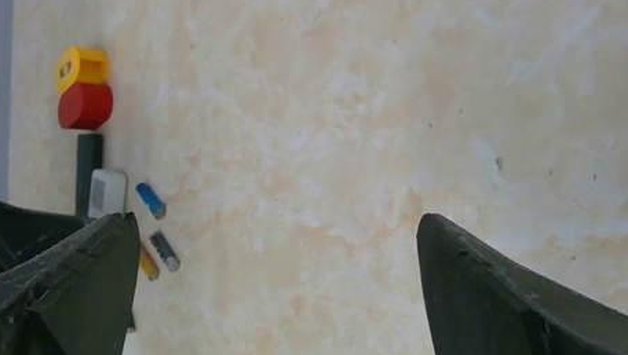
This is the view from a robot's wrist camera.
[INFO] camera range to the spot at pixel (91, 252) (cm): 11.4
[INFO] est. distance the spot at pixel (91, 252) to the spot at pixel (48, 257) (cm): 0.8
[INFO] the spot at pixel (203, 241) depth (cm): 47.3
